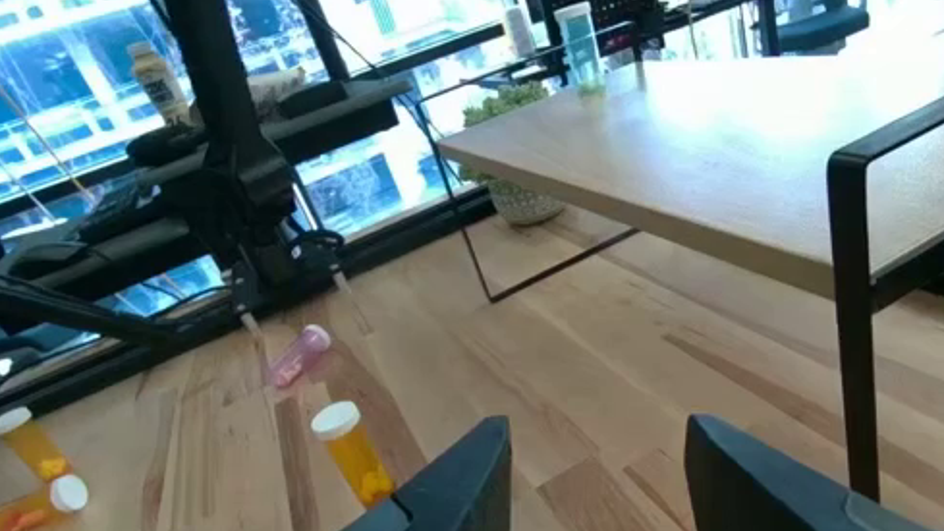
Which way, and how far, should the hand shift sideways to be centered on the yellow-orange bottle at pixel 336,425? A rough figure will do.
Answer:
Left 5in.
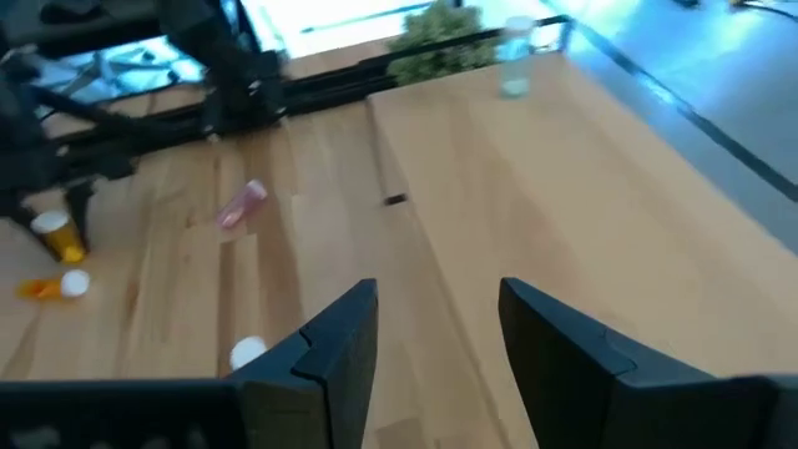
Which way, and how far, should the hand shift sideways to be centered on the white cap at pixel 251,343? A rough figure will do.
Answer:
Left 5in.
